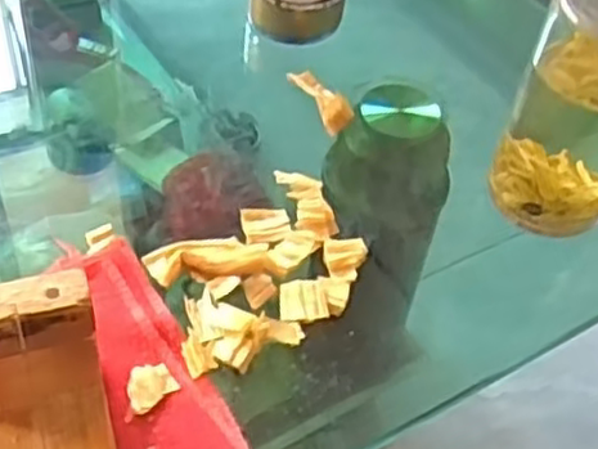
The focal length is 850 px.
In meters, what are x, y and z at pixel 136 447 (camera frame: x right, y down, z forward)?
(-0.073, 0.100, 0.381)

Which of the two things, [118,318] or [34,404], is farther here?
[118,318]

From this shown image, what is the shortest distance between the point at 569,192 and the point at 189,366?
0.735ft

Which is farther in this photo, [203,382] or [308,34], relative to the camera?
[308,34]

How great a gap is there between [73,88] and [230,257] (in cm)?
49.1

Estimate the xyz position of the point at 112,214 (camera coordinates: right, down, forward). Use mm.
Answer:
(-168, -9, 754)

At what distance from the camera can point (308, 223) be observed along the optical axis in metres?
0.47

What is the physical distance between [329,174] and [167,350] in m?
0.23

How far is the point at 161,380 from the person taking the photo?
0.40 m

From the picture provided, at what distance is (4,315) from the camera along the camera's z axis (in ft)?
1.07

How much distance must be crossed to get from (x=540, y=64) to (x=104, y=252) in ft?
0.81

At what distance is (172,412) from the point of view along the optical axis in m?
0.39

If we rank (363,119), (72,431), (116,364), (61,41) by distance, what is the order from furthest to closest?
(61,41)
(363,119)
(116,364)
(72,431)

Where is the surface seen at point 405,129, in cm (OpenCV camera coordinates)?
(7.0, -6.3, 55.9)

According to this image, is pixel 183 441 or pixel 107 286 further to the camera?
pixel 107 286

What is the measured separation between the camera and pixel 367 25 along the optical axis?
1.35 metres

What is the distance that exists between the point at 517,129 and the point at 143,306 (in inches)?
8.76

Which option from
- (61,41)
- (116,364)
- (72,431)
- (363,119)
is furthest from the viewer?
(61,41)

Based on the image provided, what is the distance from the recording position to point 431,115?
0.55 meters

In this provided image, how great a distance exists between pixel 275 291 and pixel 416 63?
954 millimetres

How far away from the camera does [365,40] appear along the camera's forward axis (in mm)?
1364

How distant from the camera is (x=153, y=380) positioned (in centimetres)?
39.6

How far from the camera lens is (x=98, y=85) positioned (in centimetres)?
86.9
